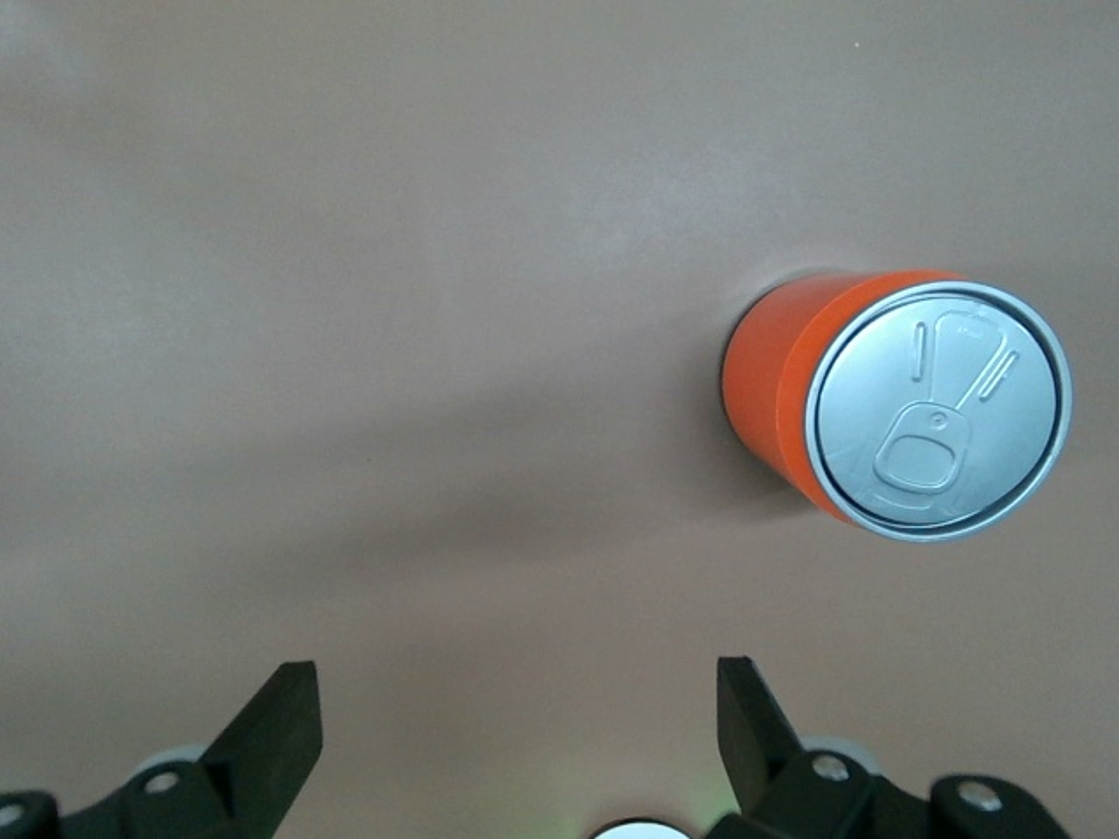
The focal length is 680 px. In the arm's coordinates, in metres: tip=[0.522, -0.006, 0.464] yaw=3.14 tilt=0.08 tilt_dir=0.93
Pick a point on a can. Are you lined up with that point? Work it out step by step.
Can: at (906, 394)
Spot straight below the gripper: (570, 396)
Offset right in the picture ~ 0.213 m
Offset up in the picture ~ 0.028 m
Picture right, in the arm's axes = (cos(yaw), sin(yaw)) = (cos(3.14), sin(3.14)) = (-1.000, 0.002)
Picture up, in the arm's axes = (-sin(yaw), cos(yaw)) = (-0.002, -1.000)
Move = offset right * picture right + offset up * picture up = 0.213 * (-1.000, 0.002) + 0.028 * (-0.002, -1.000) = (-0.213, -0.028) m
New position = tip + move = (0.522, -0.006) + (-0.213, -0.028) = (0.309, -0.034) m
Distance to move = sqrt((-0.213)**2 + (-0.028)**2) = 0.215 m
Lined up (within 0.02 m)? 0.215 >= 0.02, so no
